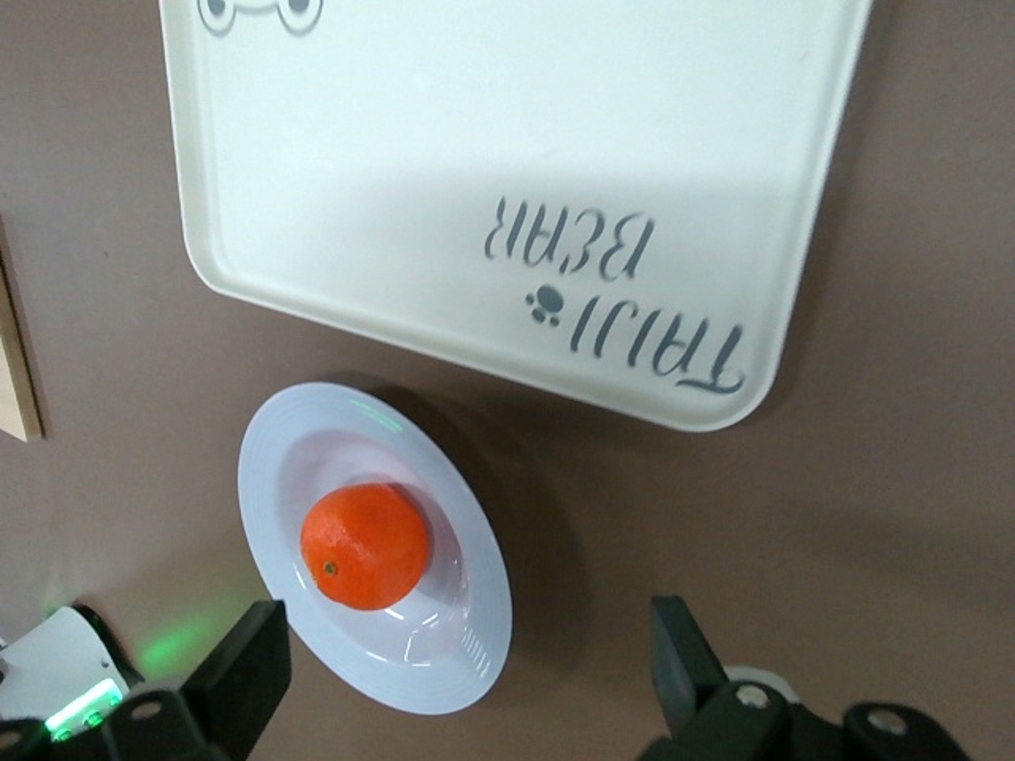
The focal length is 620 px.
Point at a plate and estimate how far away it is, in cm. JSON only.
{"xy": [476, 634], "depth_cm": 34.5}
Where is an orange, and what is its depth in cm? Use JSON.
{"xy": [365, 544], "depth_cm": 33.9}
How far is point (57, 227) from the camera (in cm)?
52.0
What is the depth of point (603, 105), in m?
0.25
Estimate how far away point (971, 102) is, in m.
0.20
